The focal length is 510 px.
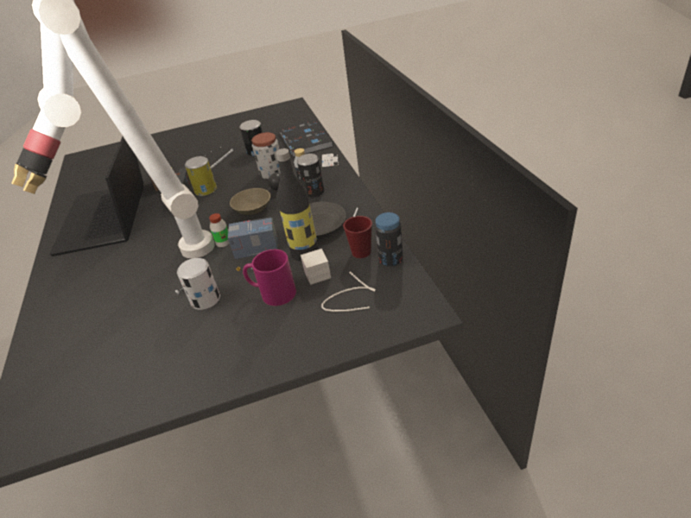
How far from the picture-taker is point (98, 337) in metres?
1.213

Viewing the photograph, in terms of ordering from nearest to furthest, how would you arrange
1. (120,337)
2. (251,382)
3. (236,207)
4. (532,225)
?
1. (251,382)
2. (532,225)
3. (120,337)
4. (236,207)

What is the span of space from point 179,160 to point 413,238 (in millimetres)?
938

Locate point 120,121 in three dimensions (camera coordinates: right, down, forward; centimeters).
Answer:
(-50.6, -31.0, 114.3)

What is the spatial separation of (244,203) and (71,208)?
0.608m

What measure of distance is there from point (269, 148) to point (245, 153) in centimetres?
27.6

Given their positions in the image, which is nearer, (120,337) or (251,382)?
(251,382)

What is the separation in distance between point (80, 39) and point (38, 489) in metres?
1.546

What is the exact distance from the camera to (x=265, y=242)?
1.361 meters

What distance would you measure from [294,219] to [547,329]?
65.7cm

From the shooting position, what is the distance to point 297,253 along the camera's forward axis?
4.346ft

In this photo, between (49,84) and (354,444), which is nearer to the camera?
(49,84)

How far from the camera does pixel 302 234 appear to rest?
1.285 m

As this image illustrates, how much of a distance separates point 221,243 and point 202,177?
0.312m

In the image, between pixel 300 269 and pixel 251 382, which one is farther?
pixel 300 269

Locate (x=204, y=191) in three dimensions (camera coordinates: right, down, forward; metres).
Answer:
(-0.459, -0.220, 1.653)

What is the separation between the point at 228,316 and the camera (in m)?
1.213

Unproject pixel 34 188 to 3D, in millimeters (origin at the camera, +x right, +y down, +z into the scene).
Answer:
(-677, -153, 1104)

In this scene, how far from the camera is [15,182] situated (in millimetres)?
1130

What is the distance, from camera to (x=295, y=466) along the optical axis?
171.4 cm

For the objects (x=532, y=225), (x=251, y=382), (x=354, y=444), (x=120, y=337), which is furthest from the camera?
(x=354, y=444)

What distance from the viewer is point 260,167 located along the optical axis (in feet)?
5.506

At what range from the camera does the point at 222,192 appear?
1.674m
